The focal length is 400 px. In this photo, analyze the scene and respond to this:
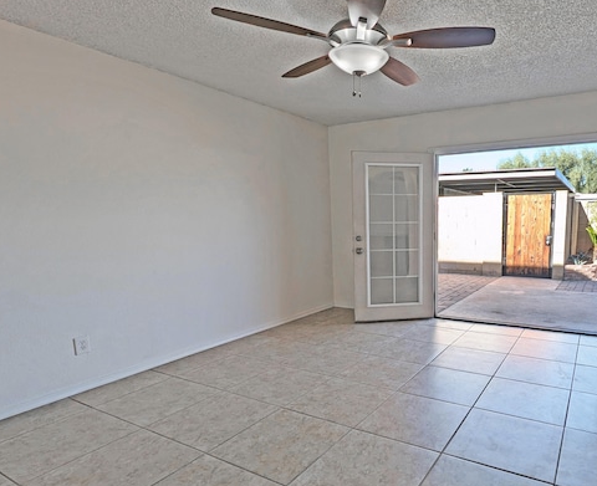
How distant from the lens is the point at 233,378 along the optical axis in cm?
316

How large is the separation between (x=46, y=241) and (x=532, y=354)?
393cm

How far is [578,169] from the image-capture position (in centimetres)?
1727

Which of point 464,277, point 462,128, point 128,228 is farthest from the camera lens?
point 464,277

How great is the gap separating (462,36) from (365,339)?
111 inches

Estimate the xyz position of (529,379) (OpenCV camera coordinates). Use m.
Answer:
(1.74, 1.03, 2.87)

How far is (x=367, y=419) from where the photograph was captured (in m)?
2.41

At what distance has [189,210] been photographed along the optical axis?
12.2 ft

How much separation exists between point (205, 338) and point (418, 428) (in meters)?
2.26

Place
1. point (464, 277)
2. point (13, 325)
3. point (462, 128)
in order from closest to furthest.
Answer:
point (13, 325)
point (462, 128)
point (464, 277)

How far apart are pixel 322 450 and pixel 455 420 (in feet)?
2.80

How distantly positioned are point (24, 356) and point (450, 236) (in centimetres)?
856

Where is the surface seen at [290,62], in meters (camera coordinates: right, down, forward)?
(-0.05, -1.39, 3.21)

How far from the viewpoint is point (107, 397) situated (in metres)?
2.90

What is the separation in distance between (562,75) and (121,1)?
337 cm

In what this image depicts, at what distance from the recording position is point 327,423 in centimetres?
239

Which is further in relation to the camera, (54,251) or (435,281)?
(435,281)

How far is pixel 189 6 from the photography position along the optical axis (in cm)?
242

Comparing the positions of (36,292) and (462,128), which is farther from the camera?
(462,128)

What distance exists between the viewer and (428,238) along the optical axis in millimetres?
4718

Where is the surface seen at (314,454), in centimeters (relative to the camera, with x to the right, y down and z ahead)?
(9, 112, 208)

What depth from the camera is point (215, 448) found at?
86.4 inches

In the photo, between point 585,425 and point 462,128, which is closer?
point 585,425
